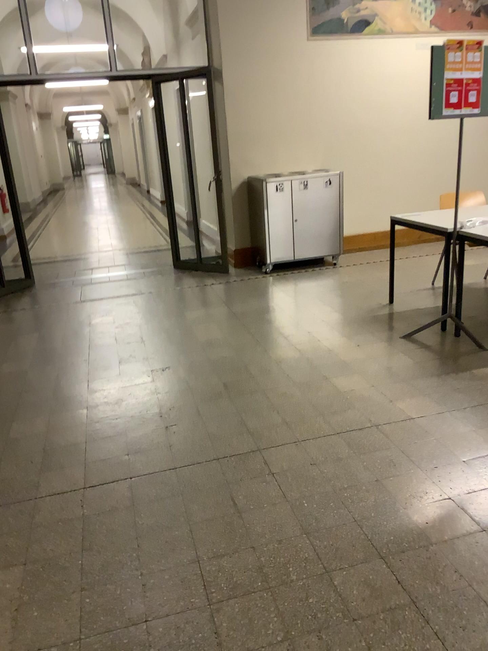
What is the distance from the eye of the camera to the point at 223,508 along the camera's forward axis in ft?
7.05

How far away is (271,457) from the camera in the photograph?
2.47 meters

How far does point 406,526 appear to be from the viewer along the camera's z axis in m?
1.96

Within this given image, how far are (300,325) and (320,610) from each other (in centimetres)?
263

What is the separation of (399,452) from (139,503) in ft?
3.76

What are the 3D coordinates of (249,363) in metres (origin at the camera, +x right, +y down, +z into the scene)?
(0.04, 0.29, 3.52)

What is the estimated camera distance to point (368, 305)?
14.7ft

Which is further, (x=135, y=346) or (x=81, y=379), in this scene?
(x=135, y=346)

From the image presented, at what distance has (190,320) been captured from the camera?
444cm

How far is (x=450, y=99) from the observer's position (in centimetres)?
330

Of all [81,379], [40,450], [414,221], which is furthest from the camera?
[414,221]

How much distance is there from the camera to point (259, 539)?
197 cm

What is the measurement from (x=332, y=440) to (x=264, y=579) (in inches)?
35.6

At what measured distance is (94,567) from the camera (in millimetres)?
1900

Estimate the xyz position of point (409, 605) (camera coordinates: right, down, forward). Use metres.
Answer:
(0.51, 0.87, 1.65)

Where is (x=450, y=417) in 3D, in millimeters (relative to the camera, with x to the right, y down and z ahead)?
(1024, 488, 2678)

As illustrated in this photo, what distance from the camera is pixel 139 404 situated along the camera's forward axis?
308 cm

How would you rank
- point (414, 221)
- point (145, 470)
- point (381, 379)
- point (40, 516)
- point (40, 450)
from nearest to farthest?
point (40, 516) → point (145, 470) → point (40, 450) → point (381, 379) → point (414, 221)

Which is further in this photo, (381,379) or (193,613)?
(381,379)

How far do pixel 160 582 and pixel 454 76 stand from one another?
317 cm

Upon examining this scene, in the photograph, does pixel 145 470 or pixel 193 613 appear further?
pixel 145 470

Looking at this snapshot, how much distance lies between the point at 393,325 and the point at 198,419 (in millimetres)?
1806

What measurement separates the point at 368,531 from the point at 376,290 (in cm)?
323
